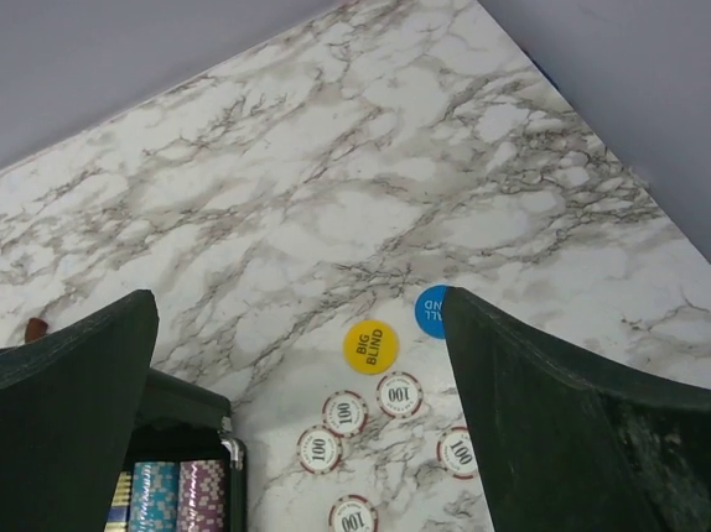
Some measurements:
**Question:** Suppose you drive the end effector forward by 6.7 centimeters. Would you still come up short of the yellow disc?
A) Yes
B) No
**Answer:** A) Yes

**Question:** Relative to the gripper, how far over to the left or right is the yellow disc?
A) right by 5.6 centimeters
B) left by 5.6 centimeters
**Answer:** A) right by 5.6 centimeters

